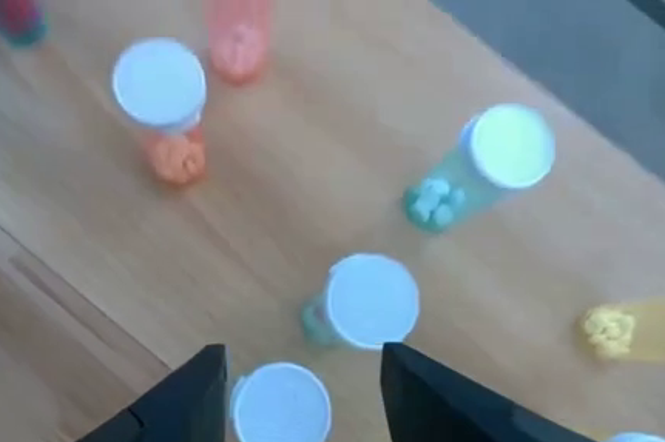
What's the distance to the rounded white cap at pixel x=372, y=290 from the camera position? Close to 5.5 inches.
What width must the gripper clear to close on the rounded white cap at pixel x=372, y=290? My estimate is 1.0 inches.
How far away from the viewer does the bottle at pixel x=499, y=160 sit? About 5.8 inches from the camera.
